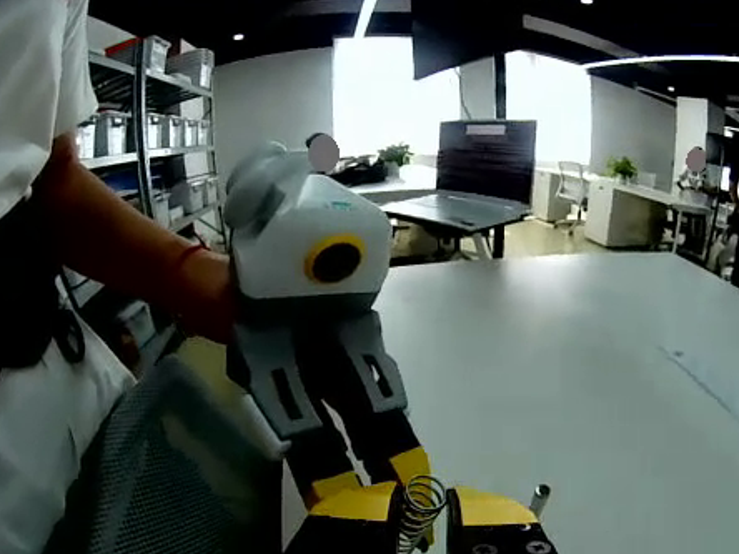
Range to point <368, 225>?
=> about 0.15 m
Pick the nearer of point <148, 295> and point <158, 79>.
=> point <148, 295>
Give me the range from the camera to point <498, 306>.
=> about 0.59 m
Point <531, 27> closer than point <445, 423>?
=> no
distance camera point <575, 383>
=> about 0.38 m
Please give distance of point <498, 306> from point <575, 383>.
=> about 0.23 m
